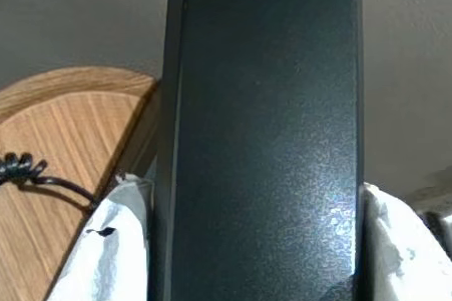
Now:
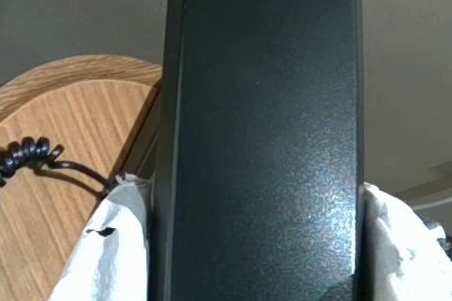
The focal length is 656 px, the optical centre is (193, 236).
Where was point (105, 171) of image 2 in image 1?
[92, 185]
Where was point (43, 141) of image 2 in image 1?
[26, 157]
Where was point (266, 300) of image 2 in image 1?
moved
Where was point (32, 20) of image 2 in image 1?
[22, 28]
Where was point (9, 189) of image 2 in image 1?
out of view
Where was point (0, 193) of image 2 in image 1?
out of view
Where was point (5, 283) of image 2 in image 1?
out of view
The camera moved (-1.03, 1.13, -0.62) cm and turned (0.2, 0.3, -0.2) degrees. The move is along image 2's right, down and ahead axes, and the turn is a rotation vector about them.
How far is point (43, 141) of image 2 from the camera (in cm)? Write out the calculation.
Match in image 1: (26, 157)
Lens distortion: small
Corrected for the turn = (26, 157) rotated by (-0.2, -0.3, 0.2) degrees = (23, 159)
Disparity in x = 23 - 43 = -20 px
Pixels from centre = 23 - 193 = -170 px
Depth = (focal length * move right - pixels from centre * move ahead) / disparity = (656 * (-1.03) - (-170) * (-0.62)) / (-20) = (-675.68 - 105.4) / (-20) = -781.08 / (-20) = 39.1 cm
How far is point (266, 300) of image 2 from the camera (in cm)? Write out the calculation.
Match in image 1: it moved, so can't triangulate
Depth: about 9.9 cm
